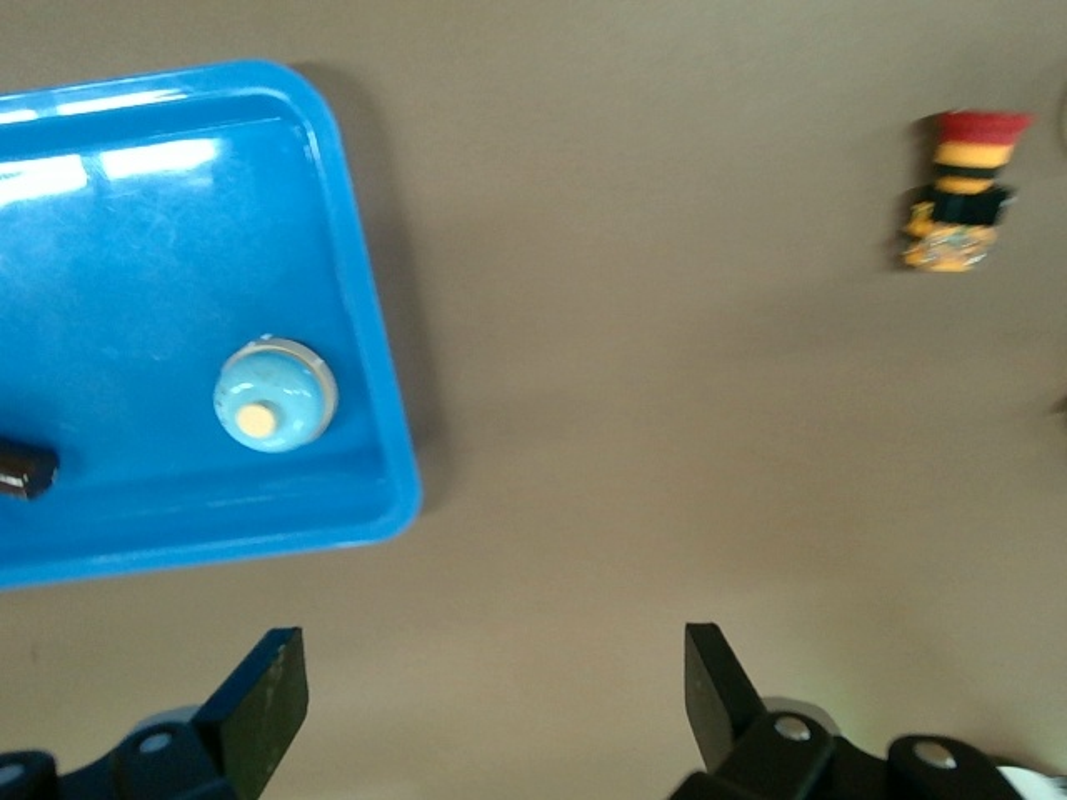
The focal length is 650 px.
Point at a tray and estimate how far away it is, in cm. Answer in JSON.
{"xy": [169, 217], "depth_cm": 34.1}
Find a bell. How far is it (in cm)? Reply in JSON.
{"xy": [274, 395], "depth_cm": 34.3}
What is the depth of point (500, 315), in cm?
36.9
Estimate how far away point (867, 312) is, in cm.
37.3
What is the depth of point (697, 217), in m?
0.35
